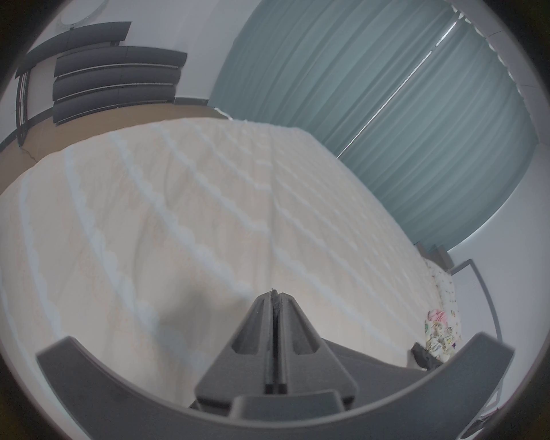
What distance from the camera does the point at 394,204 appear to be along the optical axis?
3.969 ft

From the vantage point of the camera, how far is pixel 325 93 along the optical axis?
1021 millimetres

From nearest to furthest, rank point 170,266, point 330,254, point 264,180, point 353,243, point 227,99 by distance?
point 170,266 → point 330,254 → point 264,180 → point 353,243 → point 227,99

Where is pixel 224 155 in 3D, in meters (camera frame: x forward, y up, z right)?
(0.264, 0.123, -0.095)

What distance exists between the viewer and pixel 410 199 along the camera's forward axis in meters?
1.106

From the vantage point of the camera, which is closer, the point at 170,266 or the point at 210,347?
the point at 210,347

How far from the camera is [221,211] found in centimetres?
18.7

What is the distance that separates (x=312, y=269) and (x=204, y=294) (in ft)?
0.485

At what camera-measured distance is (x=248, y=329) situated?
6.0 centimetres

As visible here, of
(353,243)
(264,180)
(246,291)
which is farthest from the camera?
(353,243)

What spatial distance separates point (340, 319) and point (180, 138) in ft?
1.276

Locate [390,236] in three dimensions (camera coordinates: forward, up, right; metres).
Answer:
(0.594, -0.077, 0.553)

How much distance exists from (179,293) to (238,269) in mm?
63

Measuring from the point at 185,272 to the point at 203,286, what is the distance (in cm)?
2.1

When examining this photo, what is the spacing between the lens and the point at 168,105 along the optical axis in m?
1.126

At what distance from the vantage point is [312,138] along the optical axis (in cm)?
92.1

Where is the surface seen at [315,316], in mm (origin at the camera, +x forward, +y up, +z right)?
(161, -119, 51)

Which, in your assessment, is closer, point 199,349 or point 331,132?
point 199,349

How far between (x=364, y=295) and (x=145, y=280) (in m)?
0.322

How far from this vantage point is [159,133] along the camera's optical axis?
19.2 centimetres

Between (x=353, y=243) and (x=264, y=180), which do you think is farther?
(x=353, y=243)

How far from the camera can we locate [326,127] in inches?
46.24

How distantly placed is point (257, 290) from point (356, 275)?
211mm
